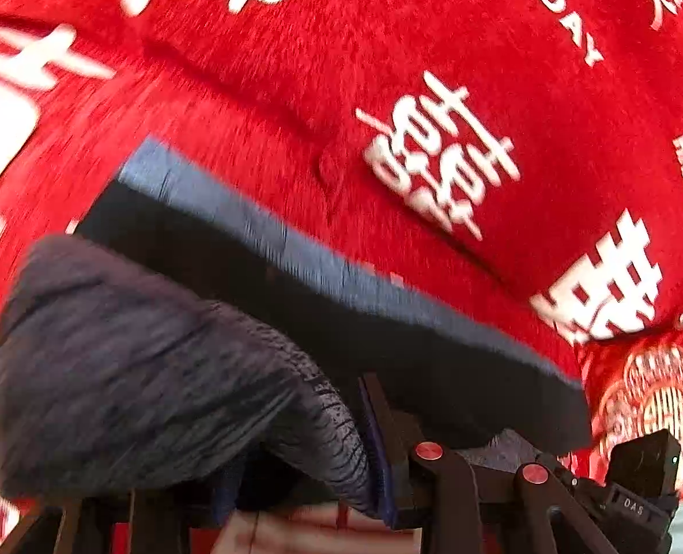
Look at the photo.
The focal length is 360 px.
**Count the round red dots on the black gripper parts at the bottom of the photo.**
Two red dots

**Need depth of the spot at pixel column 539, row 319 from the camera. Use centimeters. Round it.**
53

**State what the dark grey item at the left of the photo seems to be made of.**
It seems to be made of a soft, stretchy knitted fabric.

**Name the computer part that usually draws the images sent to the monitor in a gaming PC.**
The graphics card (GPU)

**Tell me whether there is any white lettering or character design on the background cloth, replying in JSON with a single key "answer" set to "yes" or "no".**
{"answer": "yes"}

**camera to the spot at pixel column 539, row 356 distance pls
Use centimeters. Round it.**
46

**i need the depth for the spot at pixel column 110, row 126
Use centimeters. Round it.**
21

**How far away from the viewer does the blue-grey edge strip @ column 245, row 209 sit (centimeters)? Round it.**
26

